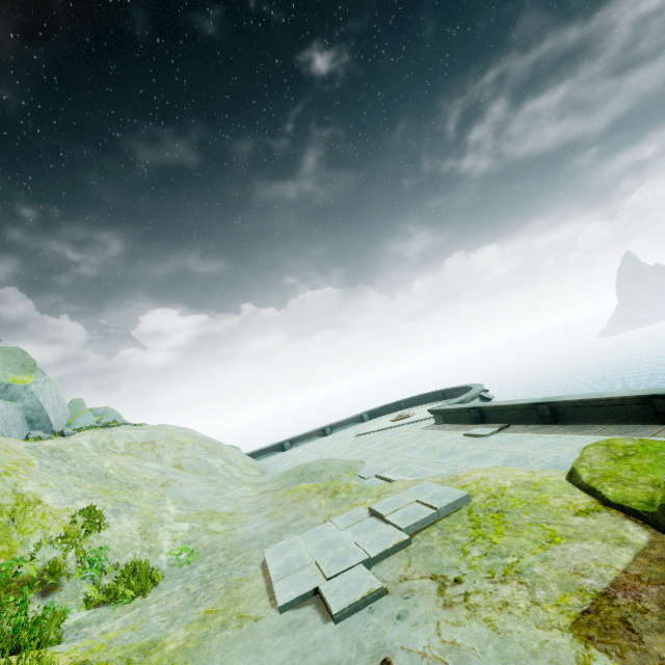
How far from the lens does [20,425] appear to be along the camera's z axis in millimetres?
19641

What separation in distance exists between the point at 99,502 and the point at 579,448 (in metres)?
13.7

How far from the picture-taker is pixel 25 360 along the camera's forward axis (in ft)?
71.7

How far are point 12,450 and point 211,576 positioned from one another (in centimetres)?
818

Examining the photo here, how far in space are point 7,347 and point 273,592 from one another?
2612 cm

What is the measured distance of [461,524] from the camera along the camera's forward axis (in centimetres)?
595

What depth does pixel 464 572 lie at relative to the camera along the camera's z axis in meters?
4.67

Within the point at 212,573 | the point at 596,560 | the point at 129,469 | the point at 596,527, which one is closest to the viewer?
the point at 596,560

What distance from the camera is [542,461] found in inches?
359

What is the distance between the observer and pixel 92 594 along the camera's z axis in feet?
22.6

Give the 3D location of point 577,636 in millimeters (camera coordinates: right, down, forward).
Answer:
(2366, 2939, 3215)

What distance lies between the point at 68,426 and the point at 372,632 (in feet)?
91.6

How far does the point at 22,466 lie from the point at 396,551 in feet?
34.3

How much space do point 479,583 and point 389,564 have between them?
157 centimetres

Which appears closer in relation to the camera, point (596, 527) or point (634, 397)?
point (596, 527)

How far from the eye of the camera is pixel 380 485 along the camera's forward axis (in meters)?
9.59

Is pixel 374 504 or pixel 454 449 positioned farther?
pixel 454 449

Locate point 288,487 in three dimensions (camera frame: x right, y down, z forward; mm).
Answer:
(-1683, 5920, 12672)

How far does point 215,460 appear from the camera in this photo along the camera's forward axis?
1925 cm

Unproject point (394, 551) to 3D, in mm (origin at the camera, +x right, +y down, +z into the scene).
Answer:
(1060, 3749, 5699)

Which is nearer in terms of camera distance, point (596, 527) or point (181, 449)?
point (596, 527)

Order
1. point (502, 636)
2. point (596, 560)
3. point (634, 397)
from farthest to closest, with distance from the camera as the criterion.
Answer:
point (634, 397) > point (596, 560) > point (502, 636)

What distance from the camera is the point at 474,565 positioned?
4734mm
